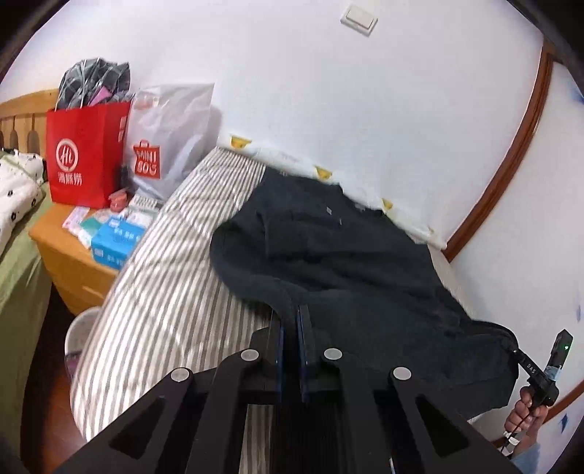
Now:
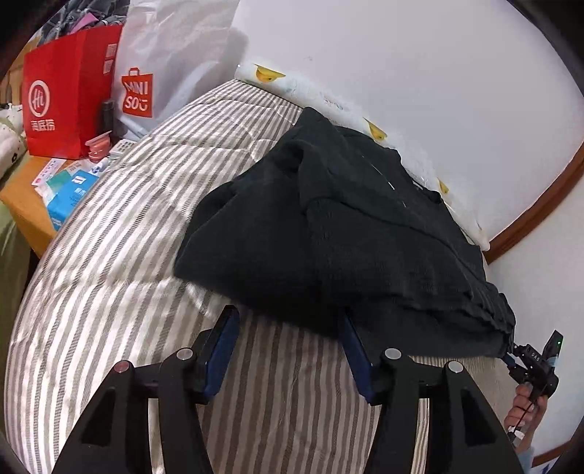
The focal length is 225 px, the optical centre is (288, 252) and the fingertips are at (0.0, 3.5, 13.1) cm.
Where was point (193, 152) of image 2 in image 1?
[204, 205]
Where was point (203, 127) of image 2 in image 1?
[206, 187]
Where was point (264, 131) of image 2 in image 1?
[242, 187]
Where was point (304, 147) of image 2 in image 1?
[266, 197]
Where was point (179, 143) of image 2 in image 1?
[194, 199]
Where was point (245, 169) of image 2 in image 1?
[233, 215]
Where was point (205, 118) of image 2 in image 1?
[205, 182]
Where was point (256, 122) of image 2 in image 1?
[236, 181]
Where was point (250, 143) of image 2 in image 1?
[234, 197]
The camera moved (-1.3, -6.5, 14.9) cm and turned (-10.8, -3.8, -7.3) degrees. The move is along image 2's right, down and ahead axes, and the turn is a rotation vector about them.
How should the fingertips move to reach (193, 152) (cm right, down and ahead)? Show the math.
Same point in image 1: (204, 205)
Lens distortion: too large to triangulate
Depth ≈ 17.4 cm
Right of the camera ≈ -8.5 cm
Down from the camera ≈ -9.0 cm
From the fingertips = (right, down, depth) − fingertips = (-8.5, -9.0, 17.4) − (0.0, 3.5, 13.1) = (-8.5, -12.5, 4.3) cm
Would closing now pinch that exact spot? no
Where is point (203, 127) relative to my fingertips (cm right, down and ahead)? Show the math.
Same point in image 1: (206, 187)
Lens distortion: too large to triangulate
Depth ≈ 19.8 cm
Right of the camera ≈ -9.0 cm
Down from the camera ≈ -13.3 cm
From the fingertips = (right, down, depth) − fingertips = (-9.0, -13.3, 19.8) − (0.0, 3.5, 13.1) = (-9.0, -16.8, 6.7) cm
Would closing now pinch that exact spot? no
